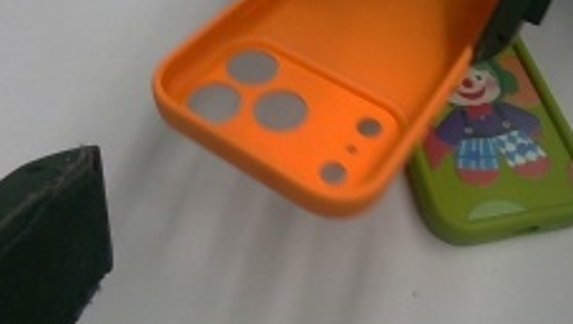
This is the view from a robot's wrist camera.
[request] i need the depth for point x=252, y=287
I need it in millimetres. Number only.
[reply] 213
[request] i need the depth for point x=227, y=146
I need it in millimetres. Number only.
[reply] 151
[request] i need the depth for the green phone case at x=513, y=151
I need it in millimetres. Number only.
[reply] 230
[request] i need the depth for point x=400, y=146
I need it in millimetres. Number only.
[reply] 153
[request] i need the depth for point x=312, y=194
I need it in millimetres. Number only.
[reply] 143
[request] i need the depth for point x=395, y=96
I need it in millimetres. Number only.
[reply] 172
